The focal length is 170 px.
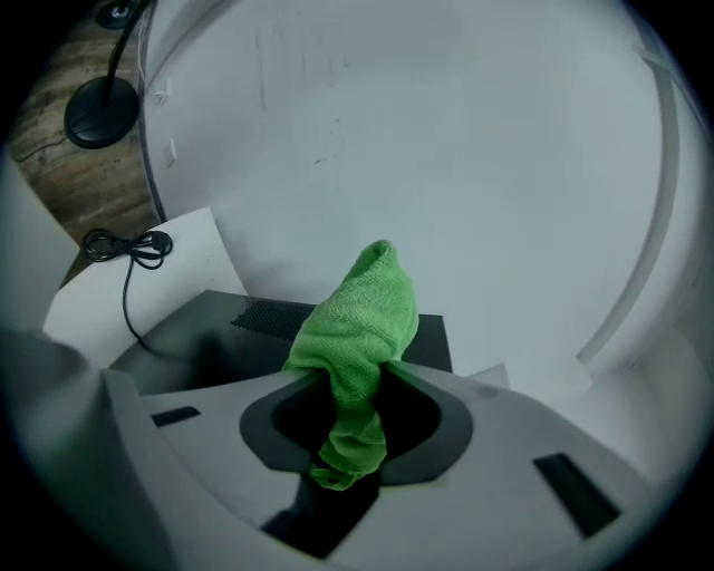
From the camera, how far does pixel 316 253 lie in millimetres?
446

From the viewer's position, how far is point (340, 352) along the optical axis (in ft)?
0.29

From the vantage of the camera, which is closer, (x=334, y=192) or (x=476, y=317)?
(x=334, y=192)

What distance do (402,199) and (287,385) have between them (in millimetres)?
361

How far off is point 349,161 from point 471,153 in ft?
0.79

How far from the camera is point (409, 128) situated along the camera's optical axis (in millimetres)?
246

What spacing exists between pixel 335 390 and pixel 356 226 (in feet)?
1.15

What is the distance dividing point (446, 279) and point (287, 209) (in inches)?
17.49

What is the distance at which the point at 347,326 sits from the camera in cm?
9.4

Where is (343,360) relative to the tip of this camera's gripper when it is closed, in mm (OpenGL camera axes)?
(-2, 9, 18)

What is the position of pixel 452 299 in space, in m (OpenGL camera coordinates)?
(0.256, -0.051, -0.432)

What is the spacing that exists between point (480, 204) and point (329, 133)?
0.34m

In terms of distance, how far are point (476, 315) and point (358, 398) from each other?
0.50 metres

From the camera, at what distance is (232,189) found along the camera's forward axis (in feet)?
1.27

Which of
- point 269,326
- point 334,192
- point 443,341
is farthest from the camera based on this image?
point 334,192

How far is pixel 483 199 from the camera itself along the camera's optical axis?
28.1 cm

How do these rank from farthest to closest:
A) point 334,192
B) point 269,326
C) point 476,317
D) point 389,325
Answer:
point 476,317 > point 334,192 > point 269,326 > point 389,325

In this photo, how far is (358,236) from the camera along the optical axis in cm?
39.5

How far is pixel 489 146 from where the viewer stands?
22.1cm

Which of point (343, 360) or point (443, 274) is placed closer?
point (343, 360)

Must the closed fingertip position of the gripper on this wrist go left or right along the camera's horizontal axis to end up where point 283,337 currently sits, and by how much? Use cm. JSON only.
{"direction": "left", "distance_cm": 7.8}

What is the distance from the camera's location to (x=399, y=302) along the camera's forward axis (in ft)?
0.33

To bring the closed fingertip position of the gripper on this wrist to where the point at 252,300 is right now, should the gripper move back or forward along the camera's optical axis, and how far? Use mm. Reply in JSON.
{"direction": "forward", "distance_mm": 143}

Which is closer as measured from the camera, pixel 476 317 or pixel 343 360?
pixel 343 360

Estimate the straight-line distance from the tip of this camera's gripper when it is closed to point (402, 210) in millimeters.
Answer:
325

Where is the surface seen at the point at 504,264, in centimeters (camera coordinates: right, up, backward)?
(35.7, 4.0, -34.0)

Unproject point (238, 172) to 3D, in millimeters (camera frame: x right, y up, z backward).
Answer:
(-334, 299, -357)
